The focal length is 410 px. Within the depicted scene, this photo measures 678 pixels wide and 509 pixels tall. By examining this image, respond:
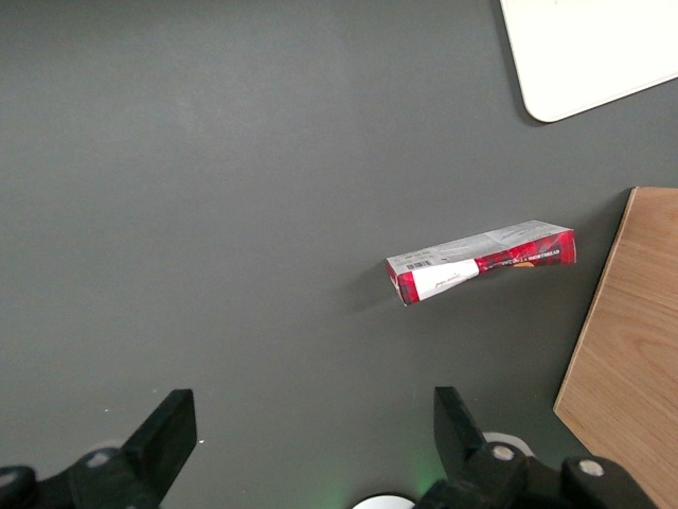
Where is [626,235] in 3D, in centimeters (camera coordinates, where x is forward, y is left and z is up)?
(54.2, -37.8, 3.2)

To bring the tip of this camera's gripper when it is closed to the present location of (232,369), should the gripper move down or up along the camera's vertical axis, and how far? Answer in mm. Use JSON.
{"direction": "down", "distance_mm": 107}

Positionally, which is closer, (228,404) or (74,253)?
(74,253)

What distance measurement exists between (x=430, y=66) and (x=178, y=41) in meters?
0.312

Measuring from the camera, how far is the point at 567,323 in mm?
595

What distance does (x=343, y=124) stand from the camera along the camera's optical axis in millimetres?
525

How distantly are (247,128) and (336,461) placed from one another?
0.509 meters

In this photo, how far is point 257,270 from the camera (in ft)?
1.854

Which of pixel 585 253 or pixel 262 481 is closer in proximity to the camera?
pixel 585 253

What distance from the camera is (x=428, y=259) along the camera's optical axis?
19.94 inches

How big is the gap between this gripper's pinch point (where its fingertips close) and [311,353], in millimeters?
442

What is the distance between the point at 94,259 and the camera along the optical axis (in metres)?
0.555

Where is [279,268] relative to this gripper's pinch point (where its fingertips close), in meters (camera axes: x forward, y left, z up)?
(0.402, 0.074, 0.040)

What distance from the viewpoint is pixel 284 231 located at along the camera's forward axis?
21.80 inches

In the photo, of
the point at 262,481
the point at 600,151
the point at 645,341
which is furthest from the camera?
the point at 262,481

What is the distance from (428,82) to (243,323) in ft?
1.336

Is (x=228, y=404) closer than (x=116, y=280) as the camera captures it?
No

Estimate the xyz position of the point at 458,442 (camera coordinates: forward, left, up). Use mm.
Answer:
(114, -32, -51)

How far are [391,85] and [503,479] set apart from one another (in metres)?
0.503

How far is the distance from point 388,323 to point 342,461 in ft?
0.785

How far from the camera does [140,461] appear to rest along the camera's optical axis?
112 millimetres

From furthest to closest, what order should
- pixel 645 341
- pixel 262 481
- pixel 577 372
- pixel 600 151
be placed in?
pixel 262 481 → pixel 577 372 → pixel 600 151 → pixel 645 341

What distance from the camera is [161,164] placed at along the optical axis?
52.9 cm

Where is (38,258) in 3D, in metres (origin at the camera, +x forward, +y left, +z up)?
(0.552, 0.411, 0.002)

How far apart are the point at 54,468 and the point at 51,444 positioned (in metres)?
0.042

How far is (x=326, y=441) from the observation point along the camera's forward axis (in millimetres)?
632

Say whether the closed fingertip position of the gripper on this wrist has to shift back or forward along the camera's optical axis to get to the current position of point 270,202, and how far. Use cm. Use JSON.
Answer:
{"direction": "forward", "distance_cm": 38.1}
